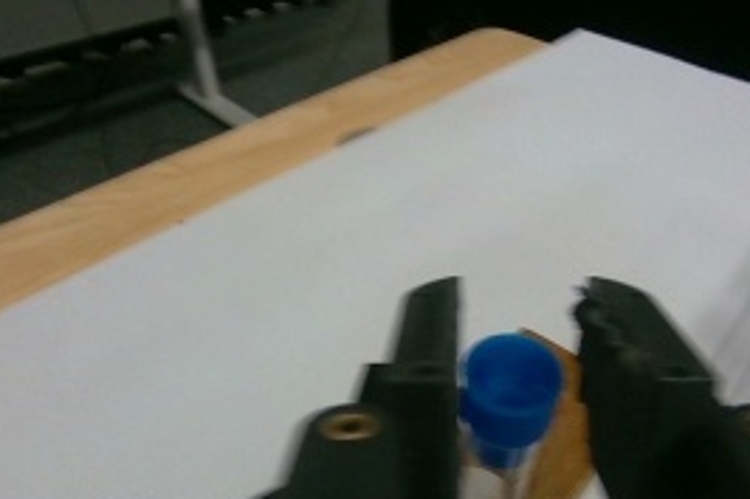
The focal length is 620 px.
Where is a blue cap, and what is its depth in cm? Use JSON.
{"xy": [511, 367], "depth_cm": 9.0}
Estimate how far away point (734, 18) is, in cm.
90.5
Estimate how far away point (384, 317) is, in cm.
27.7
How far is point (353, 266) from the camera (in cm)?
30.0
